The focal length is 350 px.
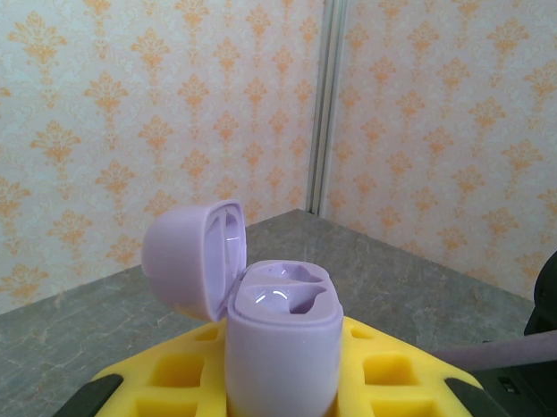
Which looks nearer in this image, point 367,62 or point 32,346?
point 32,346

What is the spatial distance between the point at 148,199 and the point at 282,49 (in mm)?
397

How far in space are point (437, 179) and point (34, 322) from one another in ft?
2.354

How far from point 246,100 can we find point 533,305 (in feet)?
1.995

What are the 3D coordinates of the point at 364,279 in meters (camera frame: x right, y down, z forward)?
(0.148, 0.122, 0.607)

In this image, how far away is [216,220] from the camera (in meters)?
0.076

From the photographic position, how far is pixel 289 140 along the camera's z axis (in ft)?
2.620

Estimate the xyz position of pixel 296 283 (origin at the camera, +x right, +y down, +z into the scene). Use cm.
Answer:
(0.4, 1.6, 7.3)

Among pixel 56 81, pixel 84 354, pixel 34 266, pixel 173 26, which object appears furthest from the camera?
pixel 173 26

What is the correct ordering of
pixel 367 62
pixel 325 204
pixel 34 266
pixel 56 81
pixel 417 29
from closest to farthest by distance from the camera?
1. pixel 56 81
2. pixel 34 266
3. pixel 417 29
4. pixel 367 62
5. pixel 325 204

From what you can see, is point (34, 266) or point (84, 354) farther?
point (34, 266)

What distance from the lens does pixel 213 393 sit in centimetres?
5.7

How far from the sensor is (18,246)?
0.462 metres

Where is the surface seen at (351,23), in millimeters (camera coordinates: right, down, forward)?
(157, -397, 748)

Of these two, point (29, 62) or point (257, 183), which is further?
point (257, 183)

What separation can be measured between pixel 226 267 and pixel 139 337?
43.1cm

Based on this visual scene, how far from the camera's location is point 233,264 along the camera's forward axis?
0.084 meters

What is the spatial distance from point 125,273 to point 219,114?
31.9cm

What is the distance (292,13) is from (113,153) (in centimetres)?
44.3

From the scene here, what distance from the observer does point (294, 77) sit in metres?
0.750

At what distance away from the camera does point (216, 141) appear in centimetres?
65.2

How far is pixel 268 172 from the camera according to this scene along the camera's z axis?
780mm

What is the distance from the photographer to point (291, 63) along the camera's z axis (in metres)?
0.731
